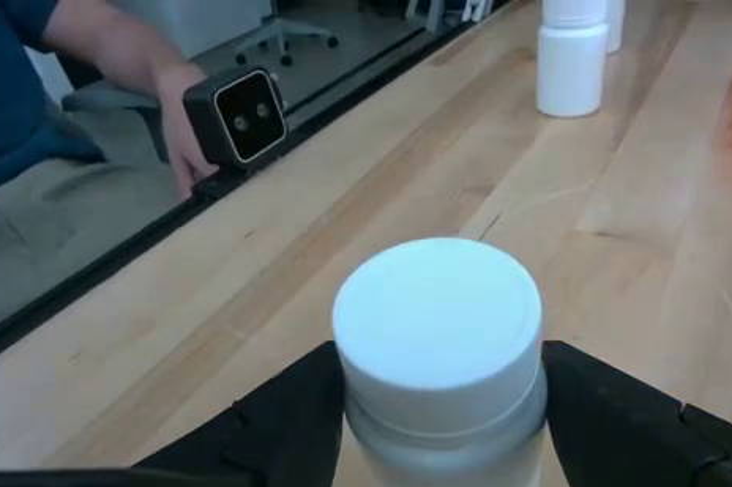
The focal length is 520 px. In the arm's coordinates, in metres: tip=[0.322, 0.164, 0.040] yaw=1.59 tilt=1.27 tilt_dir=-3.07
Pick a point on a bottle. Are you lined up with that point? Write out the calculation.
Bottle: at (440, 396)
Where the gripper would land if lowered straight down: (454, 368)
Error right in the picture: about -0.002 m
Error up in the picture: about -0.016 m
Picture right, in the arm's axes = (cos(yaw), sin(yaw)) = (cos(1.59), sin(1.59)) = (-0.019, 1.000)
Picture up, in the arm's axes = (-sin(yaw), cos(yaw)) = (-1.000, -0.019)
Move = error right * picture right + error up * picture up = -0.002 * (-0.019, 1.000) + (-0.016) * (-1.000, -0.019) = (0.016, -0.002) m
New position = tip + move = (0.322, 0.164) + (0.016, -0.002) = (0.338, 0.162) m
Distance to move = sqrt(0.016^2 + (-0.002)^2) = 0.016 m
Lined up (within 0.02 m)? 0.016 < 0.02, so yes
